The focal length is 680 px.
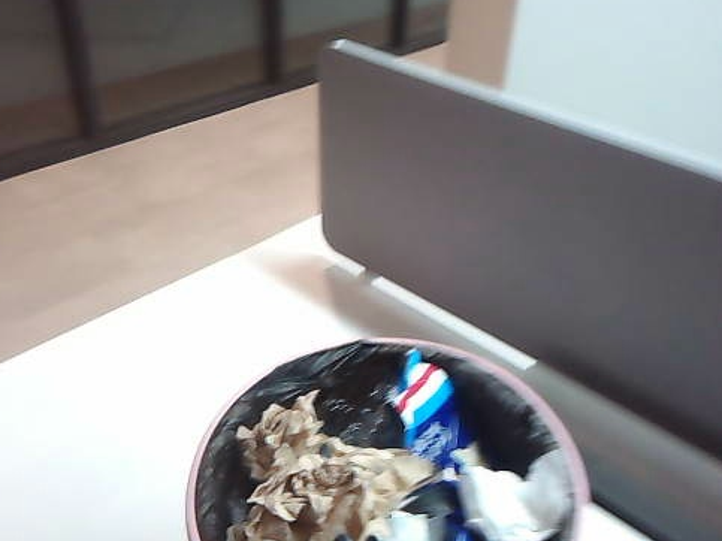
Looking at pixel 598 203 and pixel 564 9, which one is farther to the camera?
pixel 564 9

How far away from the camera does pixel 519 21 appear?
1902mm

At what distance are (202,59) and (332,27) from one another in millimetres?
848

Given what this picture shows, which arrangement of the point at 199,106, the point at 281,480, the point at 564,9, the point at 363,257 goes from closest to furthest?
the point at 281,480 → the point at 363,257 → the point at 564,9 → the point at 199,106

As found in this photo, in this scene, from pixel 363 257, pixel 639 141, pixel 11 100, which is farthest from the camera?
pixel 11 100

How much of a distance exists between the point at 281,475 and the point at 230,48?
3.40 m

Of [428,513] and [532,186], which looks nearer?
[428,513]

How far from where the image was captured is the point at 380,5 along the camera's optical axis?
4073 mm

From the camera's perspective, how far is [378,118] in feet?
2.92

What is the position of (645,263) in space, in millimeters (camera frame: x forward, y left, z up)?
(711, -305, 7)

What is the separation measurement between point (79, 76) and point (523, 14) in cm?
199.8

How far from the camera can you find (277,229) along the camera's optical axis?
2626 mm

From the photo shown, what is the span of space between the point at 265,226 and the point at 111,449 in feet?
6.22

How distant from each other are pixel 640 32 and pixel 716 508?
1.56 m

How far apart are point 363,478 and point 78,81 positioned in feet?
9.95

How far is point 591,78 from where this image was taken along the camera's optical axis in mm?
1975

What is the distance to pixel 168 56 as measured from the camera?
328.8cm

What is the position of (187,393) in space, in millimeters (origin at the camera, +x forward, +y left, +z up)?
(859, 213, -152)

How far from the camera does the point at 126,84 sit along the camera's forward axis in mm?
3203

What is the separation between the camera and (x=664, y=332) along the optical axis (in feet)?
2.39

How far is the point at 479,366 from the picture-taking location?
0.51 metres

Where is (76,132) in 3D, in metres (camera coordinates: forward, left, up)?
(3.128, 1.245, 0.609)

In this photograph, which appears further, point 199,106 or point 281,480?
point 199,106
